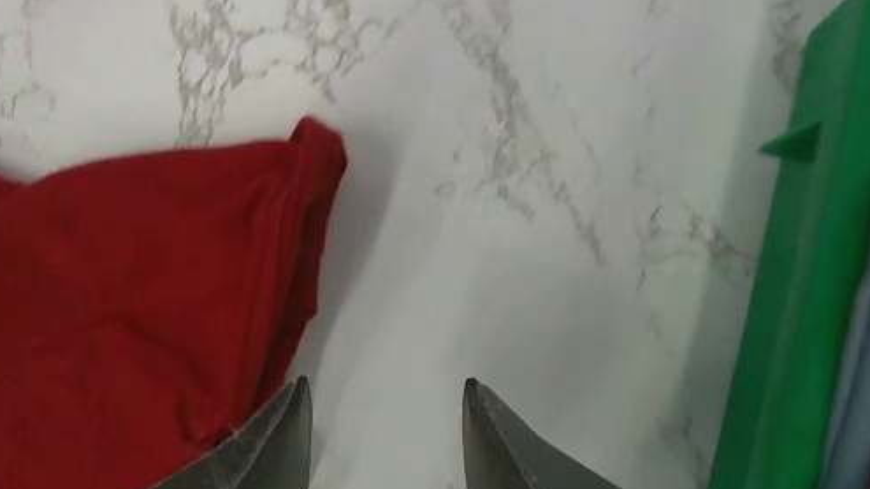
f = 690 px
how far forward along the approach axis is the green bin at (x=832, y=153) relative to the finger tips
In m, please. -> 0.055 m
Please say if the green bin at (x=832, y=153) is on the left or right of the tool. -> right
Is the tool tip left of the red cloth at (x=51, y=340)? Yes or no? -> no
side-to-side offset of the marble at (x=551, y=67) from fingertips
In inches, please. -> right: 2.2 in
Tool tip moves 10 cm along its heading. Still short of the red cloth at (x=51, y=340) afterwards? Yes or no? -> no
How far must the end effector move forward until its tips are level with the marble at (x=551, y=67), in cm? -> 12.6 cm
